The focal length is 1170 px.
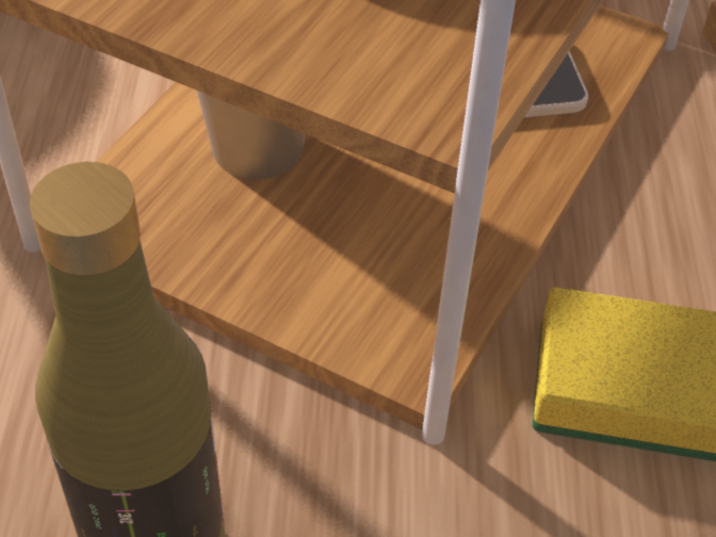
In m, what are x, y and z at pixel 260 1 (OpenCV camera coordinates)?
(-0.041, -0.112, 0.489)

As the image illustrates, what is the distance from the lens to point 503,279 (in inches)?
23.91

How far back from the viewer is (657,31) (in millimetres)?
743

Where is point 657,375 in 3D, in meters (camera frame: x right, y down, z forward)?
(0.139, 0.050, 0.551)

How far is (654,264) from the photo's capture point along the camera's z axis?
0.635m

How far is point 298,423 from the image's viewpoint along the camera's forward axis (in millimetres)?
562

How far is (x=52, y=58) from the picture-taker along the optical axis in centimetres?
73.1

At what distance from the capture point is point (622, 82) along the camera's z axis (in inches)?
27.97

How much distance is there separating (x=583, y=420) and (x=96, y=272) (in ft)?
0.934

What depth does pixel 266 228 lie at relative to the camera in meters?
0.625

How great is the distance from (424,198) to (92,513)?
0.286m

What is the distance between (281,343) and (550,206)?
0.564 ft

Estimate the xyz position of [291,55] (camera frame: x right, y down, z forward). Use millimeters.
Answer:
(-27, -85, 467)

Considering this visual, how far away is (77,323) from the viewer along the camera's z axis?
359mm

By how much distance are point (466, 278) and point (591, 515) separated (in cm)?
14.4

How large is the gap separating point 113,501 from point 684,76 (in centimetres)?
47.9

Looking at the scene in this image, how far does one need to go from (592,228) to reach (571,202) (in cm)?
2.0

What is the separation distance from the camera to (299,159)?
0.660 m
